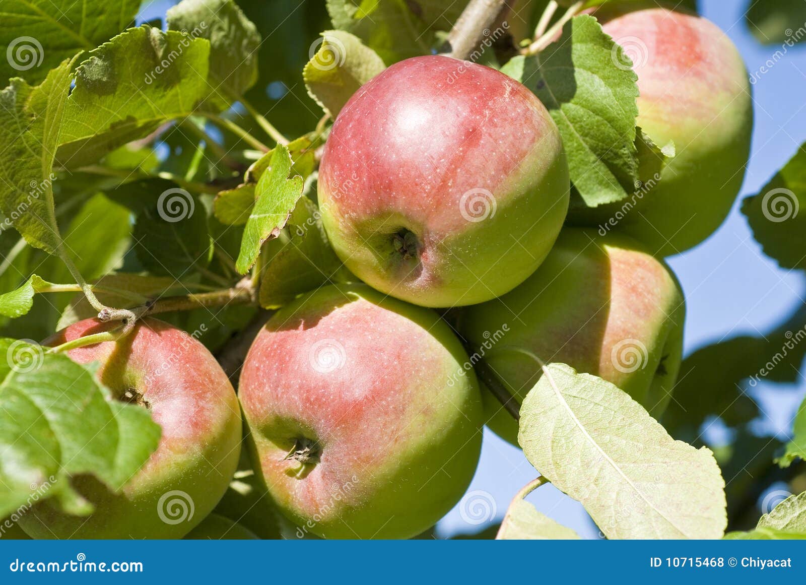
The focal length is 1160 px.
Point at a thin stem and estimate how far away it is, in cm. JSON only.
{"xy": [201, 301], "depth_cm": 35.9}
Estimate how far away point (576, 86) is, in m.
0.367
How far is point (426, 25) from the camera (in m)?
0.416
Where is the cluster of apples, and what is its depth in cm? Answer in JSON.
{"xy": [421, 251], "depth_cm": 34.3}
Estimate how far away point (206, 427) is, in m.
0.334
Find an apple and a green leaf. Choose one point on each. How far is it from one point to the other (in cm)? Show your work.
Apple: pixel (362, 415), depth ≈ 33.8 cm
Green leaf: pixel (620, 460), depth ≈ 33.0 cm
Gap in the image plane ≈ 7.5 cm
Depth gap = 33.8 - 33.0 = 0.8 cm
Distance = sqrt(gap in the image plane^2 + depth gap^2) = sqrt(7.5^2 + 0.8^2) = 7.5 cm
